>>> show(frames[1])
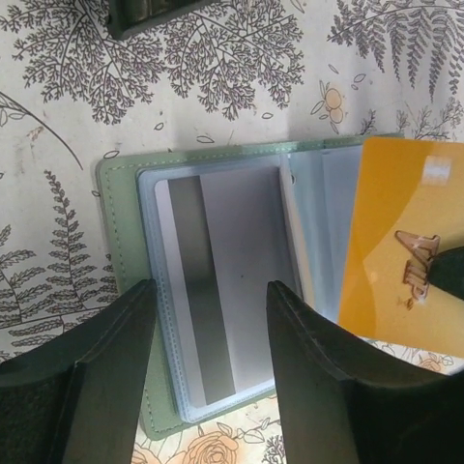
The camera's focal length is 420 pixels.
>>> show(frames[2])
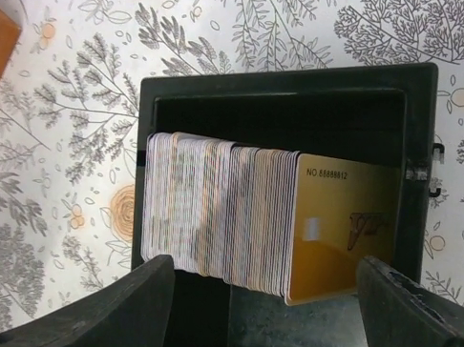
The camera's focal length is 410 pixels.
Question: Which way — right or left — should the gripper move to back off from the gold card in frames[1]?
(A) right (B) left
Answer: (B) left

